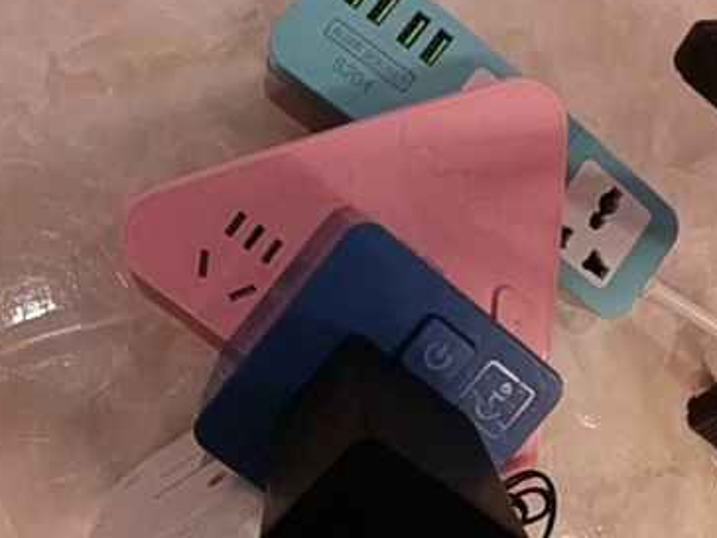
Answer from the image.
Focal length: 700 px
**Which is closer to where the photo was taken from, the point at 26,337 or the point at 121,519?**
The point at 121,519

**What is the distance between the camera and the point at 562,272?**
235 millimetres

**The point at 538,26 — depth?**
292 millimetres

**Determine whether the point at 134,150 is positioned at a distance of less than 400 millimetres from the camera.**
Yep

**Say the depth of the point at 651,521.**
264 millimetres

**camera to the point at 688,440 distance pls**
278 millimetres

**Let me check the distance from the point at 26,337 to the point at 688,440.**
266 millimetres

